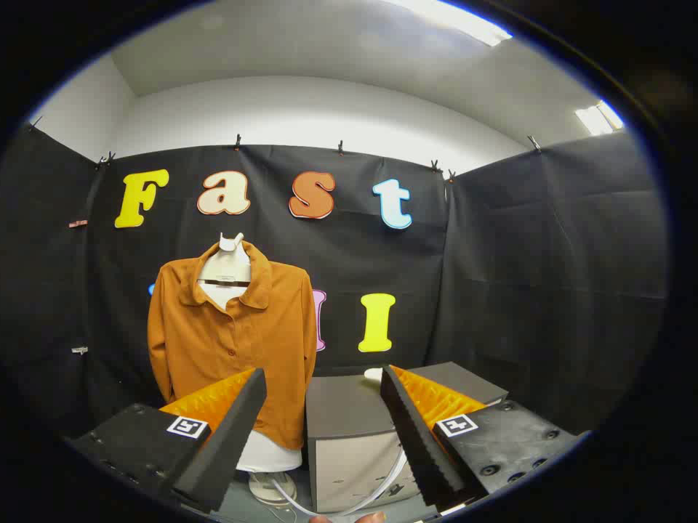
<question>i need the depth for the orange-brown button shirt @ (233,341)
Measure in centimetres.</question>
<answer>About 50 centimetres</answer>
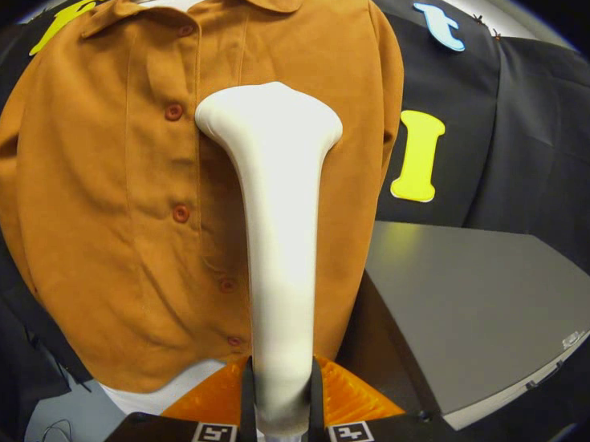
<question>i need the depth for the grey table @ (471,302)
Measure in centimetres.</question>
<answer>About 20 centimetres</answer>
